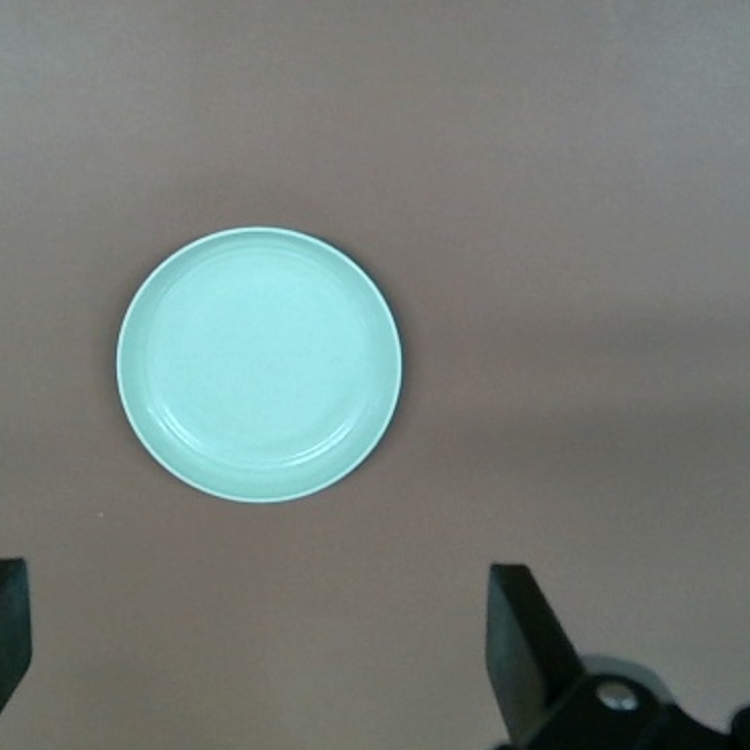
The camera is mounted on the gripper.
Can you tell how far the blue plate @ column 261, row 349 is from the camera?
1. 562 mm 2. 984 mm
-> 1
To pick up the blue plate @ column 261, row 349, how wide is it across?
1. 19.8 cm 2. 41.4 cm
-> 1
